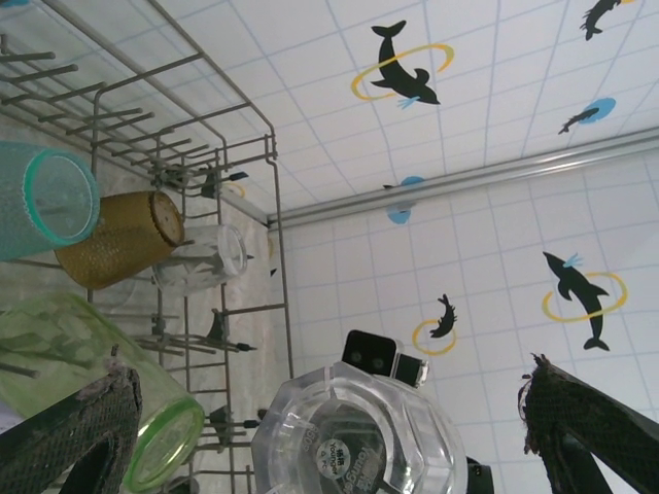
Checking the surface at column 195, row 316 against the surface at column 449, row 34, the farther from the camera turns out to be the surface at column 195, row 316.
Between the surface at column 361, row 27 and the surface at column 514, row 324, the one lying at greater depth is the surface at column 514, row 324.
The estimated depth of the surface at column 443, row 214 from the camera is 80.7cm.
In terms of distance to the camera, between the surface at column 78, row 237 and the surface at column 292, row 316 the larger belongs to the surface at column 292, row 316.
